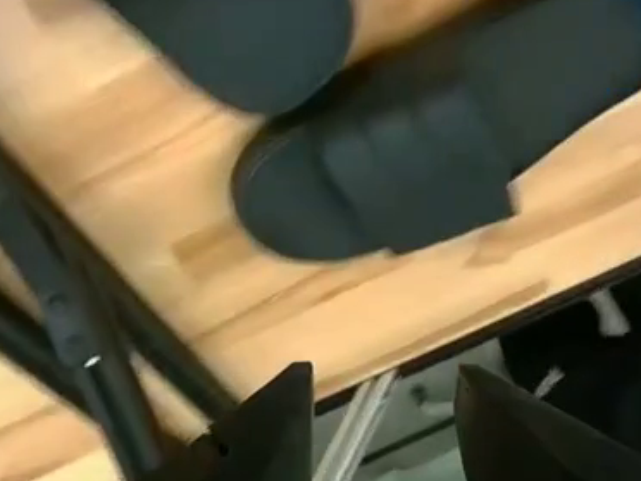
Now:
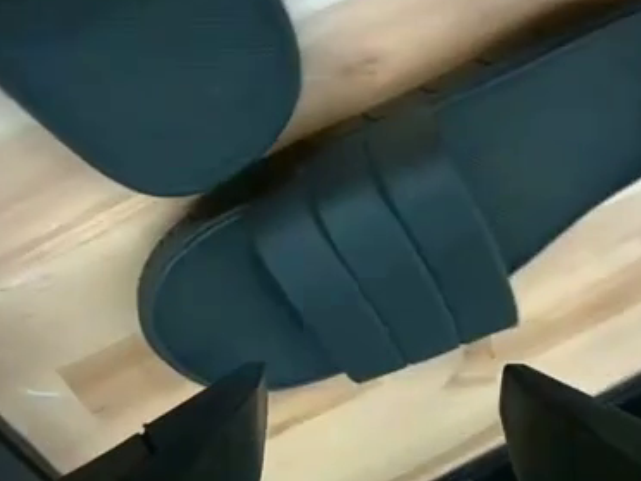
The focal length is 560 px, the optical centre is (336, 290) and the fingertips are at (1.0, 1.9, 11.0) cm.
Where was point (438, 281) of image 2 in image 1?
[453, 182]
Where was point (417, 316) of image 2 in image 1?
[439, 209]
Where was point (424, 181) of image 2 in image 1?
[445, 105]
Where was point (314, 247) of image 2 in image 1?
[362, 154]
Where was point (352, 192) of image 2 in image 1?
[391, 113]
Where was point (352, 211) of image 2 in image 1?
[390, 127]
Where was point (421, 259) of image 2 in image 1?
[441, 164]
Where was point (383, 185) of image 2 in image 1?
[415, 108]
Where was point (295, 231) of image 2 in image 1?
[348, 141]
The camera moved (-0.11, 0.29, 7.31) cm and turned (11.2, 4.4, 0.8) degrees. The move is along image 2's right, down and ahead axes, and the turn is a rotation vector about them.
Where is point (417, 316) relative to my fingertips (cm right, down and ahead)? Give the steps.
Match in image 1: (439, 209)
Lens distortion: small
With the camera's turn undone = (439, 209) rotated by (-11.2, -4.4, -0.8) degrees = (394, 318)
Shift in x = 394 - 417 = -23 px
Pixels from centre = 394 - 336 = 58 px
Depth = (focal length * move right - pixels from centre * move ahead) / shift = (560 * (-0.11) - 58 * 7.31) / (-23) = (-61.6 - 423.98) / (-23) = -485.58 / (-23) = 21.1 cm
Right of the camera = (x - centre x) * depth / focal length = (417 - 336) * 21.1 / 560 = 3.1 cm
Down from the camera = (y - centre y) * depth / focal length = (316 - 290) * 21.1 / 560 = 1.0 cm
From the fingertips = (right, down, depth) - fingertips = (3.1, 1.0, 21.1) - (1.0, 1.9, 11.0) = (2.1, -0.9, 10.1) cm
Is that point where the fingertips would close? no
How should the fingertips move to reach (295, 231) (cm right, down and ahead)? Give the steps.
Match in image 1: (348, 141)
Lens distortion: small, but there's too little parallax to triangulate reliably
Depth: about 19.0 cm
Right of the camera = (x - centre x) * depth / focal length = (295 - 336) * 19.0 / 560 = -1.4 cm
Down from the camera = (y - centre y) * depth / focal length = (231 - 290) * 19.0 / 560 = -2.0 cm
From the fingertips = (right, down, depth) - fingertips = (-1.4, -2.0, 19.0) - (1.0, 1.9, 11.0) = (-2.4, -3.9, 8.0) cm
Is that point where the fingertips would close? no
